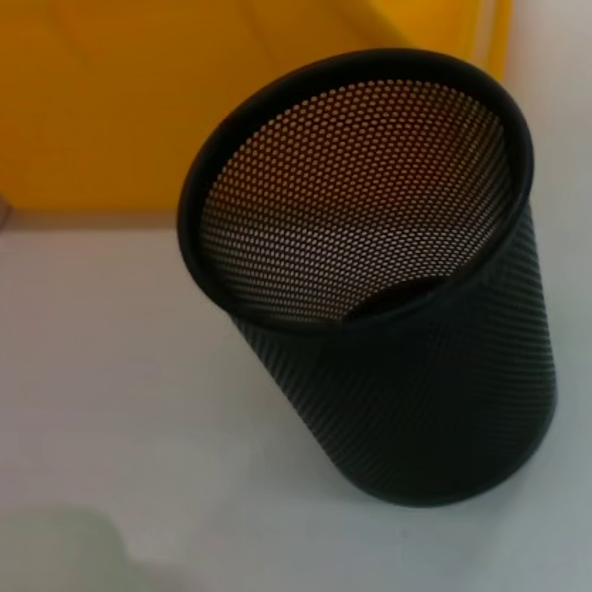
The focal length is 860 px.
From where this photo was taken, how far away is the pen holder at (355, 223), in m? Depth: 0.260 m.
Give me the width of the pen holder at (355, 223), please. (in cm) Maybe 7.7 cm.
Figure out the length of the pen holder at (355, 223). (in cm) Approximately 12.5 cm.
